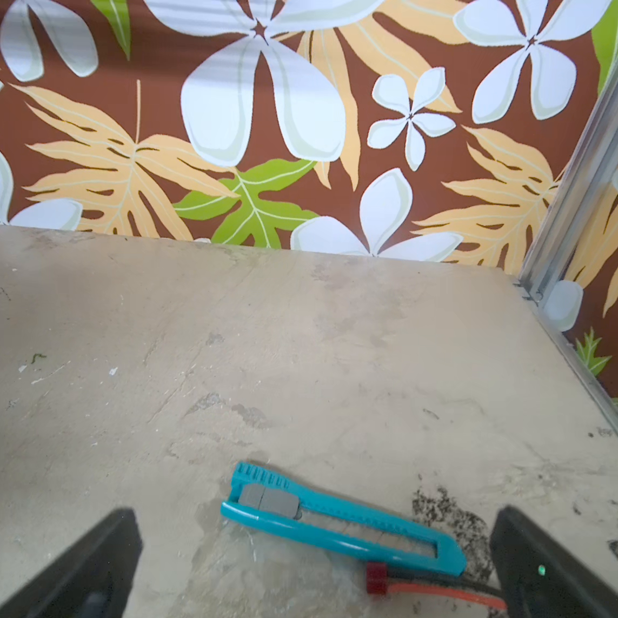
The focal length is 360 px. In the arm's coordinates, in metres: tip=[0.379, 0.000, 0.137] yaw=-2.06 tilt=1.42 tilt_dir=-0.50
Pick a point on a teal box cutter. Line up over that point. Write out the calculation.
Teal box cutter: pixel (336, 520)
Spot straight below the gripper: below the image
Error right in the image ≈ 0.021 m
Error up in the image ≈ 0.067 m
Image right, in the arm's axes = (cos(yaw), sin(yaw)) = (cos(-2.06), sin(-2.06)) = (-0.470, -0.883)
Image up, in the arm's axes = (-sin(yaw), cos(yaw)) = (0.883, -0.470)
Move = error right · image right + error up · image up = 0.021 · (-0.470, -0.883) + 0.067 · (0.883, -0.470) = (0.049, -0.050) m
Target = tip + move = (0.379, 0.000) + (0.049, -0.050) = (0.428, -0.050) m
Distance to move = √(0.049² + (-0.050)²) = 0.070 m
Lined up to begin with (within 0.02 m)? 0.070 ≥ 0.02, so no
